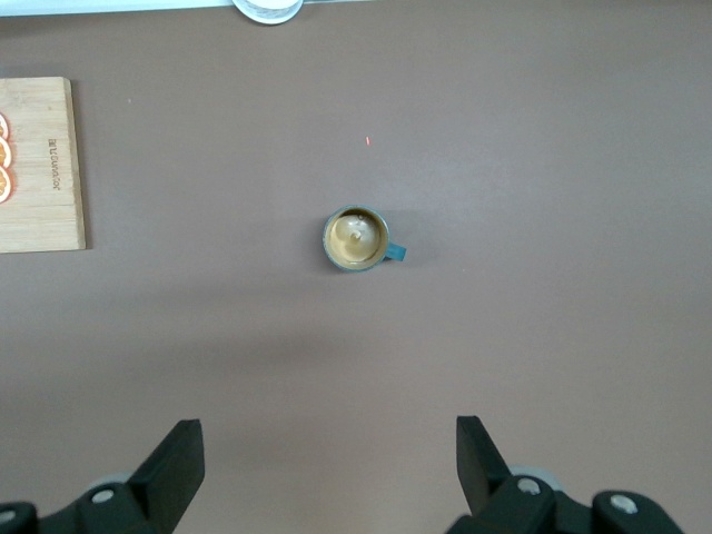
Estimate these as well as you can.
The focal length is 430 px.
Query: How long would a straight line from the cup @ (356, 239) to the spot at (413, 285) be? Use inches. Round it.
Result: Approx. 4 inches
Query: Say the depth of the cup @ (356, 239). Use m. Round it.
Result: Approx. 0.62 meters
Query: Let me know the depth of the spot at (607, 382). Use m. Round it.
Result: Approx. 0.64 meters
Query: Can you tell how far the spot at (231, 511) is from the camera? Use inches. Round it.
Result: Approx. 26 inches
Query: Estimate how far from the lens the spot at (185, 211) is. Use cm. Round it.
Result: Approx. 61 centimeters
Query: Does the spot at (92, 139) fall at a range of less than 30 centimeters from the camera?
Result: No
